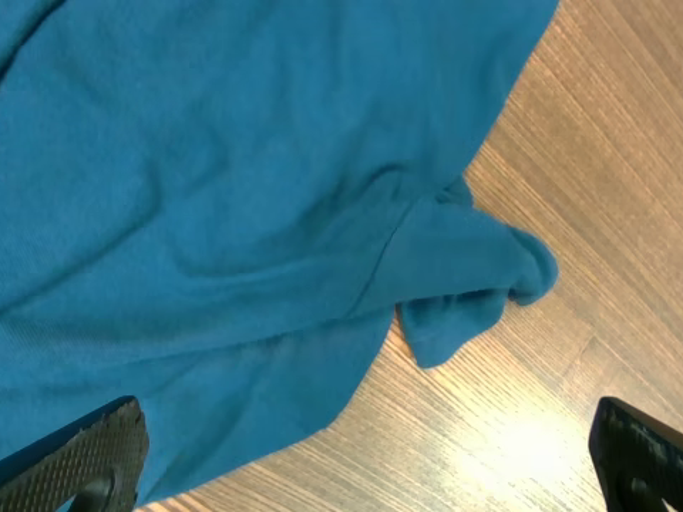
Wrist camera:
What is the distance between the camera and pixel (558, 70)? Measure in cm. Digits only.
29.2
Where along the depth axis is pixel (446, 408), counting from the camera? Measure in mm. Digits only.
278
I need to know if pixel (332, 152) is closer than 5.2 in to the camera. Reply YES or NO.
NO
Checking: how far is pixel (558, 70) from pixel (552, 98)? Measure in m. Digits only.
0.019
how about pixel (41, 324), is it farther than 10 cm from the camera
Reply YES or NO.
YES
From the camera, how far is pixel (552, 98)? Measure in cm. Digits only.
29.2
